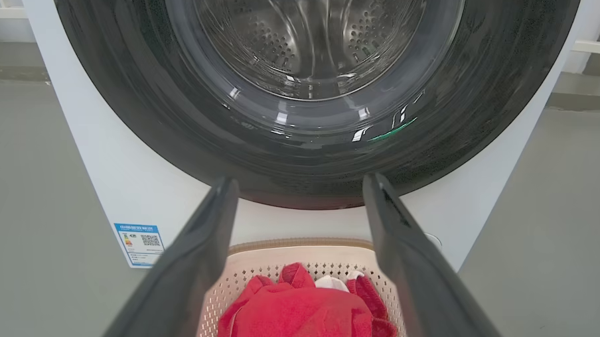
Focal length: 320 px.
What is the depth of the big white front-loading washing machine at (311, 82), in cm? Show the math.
Physical size ≈ 55.0 cm
Opposite edges: (52, 82), (554, 82)
Size in the image = 554 - 52 = 502 px
Distance from the camera = focal length * physical size / size in the image = 320 * 55.0 / 502 = 35.1 cm
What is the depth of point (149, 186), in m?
0.42
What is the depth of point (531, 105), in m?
0.38
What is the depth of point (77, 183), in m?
0.66
